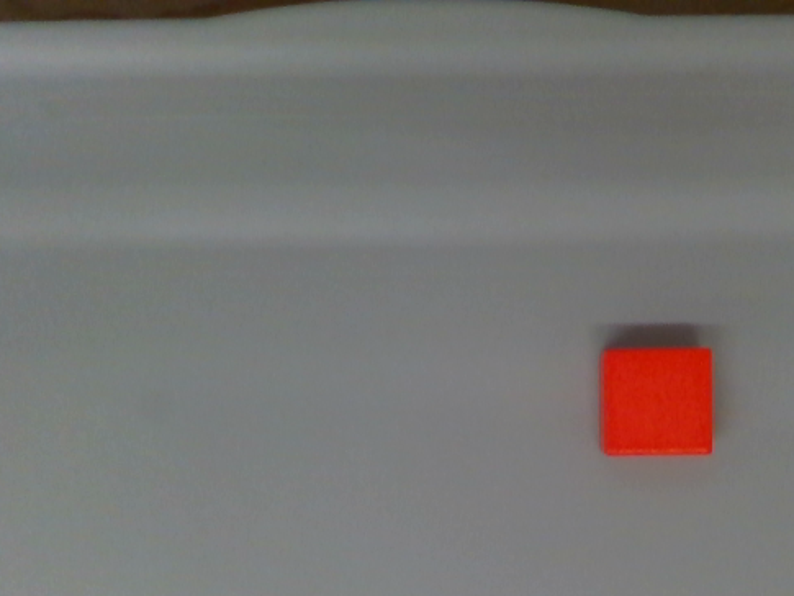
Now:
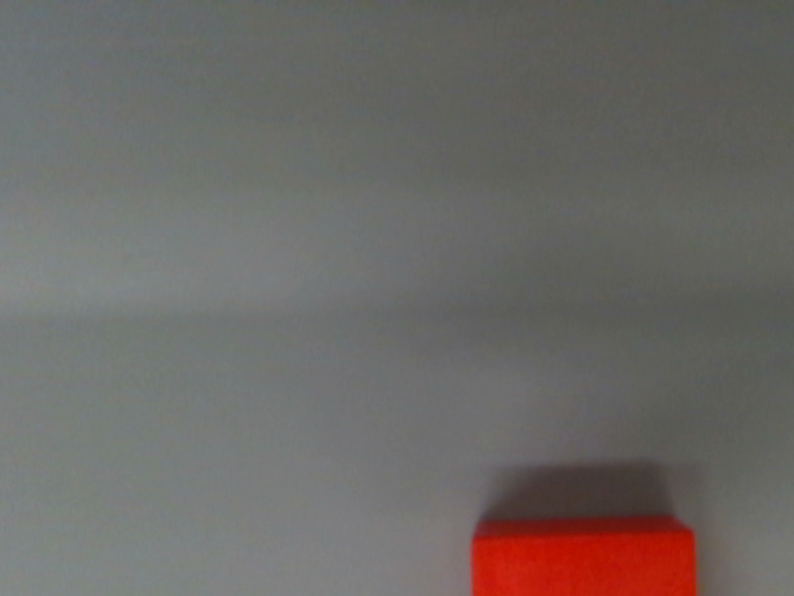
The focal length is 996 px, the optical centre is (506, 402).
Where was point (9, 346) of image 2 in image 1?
[373, 259]
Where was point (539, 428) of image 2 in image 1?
[633, 305]
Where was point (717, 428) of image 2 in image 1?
[722, 306]
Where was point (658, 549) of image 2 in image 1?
[694, 357]
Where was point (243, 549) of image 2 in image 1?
[484, 363]
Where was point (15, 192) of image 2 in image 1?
[378, 184]
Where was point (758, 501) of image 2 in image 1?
[742, 344]
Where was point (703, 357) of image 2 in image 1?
[715, 271]
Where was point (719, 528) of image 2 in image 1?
[722, 357]
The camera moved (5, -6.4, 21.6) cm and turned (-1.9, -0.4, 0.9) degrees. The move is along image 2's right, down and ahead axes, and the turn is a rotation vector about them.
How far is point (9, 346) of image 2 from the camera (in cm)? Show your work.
In image 1: (373, 259)
Lens distortion: small
Corrected for the turn = (373, 259) rotated by (1.9, 0.4, -0.9) degrees = (377, 227)
Shift in x = 377 - 9 = 368 px
Pixels from centre = 377 - 506 = -129 px
Depth = (focal length * move right - pixels from centre * move ahead) / shift = (996 * 5 - (-129) * 21.6) / 368 = (4980 - (-2786.4)) / 368 = 7766.4 / 368 = 21.1 cm
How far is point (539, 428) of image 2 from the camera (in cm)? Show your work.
In image 1: (633, 305)
Lens distortion: small
Corrected for the turn = (633, 305) rotated by (1.9, 0.4, -0.9) degrees = (639, 269)
Shift in y = 269 - 428 = -159 px
Pixels from centre = 269 - 402 = -133 px
Depth = (focal length * move down - pixels from centre * move ahead) / shift = (996 * (-6.4) - (-133) * 21.6) / (-159) = (-6374.4 - (-2872.8)) / (-159) = -3501.6 / (-159) = 22.0 cm
